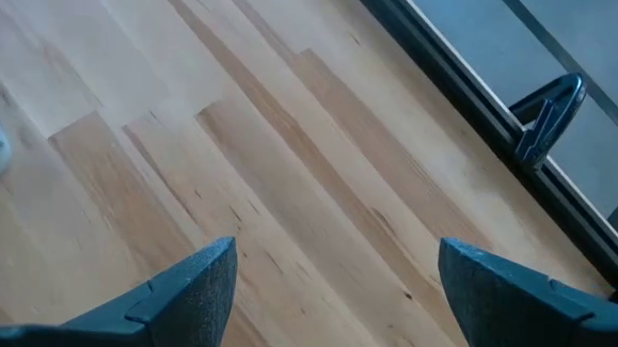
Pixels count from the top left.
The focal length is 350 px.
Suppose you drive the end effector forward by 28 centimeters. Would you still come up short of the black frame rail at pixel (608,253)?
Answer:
no
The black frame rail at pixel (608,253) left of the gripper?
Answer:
no
